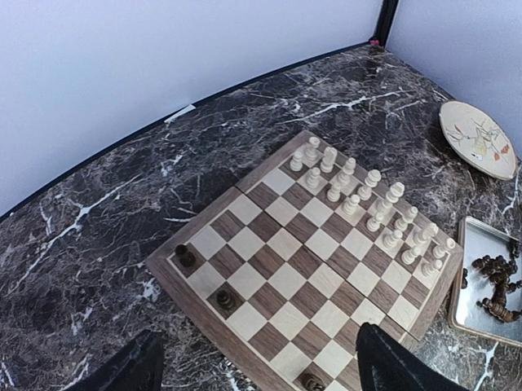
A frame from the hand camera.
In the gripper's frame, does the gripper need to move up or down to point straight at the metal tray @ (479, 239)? down
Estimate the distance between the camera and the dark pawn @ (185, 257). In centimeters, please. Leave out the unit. 27.8
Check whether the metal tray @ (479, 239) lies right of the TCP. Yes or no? Yes
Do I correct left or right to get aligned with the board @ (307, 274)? right
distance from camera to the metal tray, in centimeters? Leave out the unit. 32.4
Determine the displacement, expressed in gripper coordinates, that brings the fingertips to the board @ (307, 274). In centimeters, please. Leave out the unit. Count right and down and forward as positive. 5.3, 10.6, 16.7
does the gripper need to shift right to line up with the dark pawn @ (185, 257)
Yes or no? No
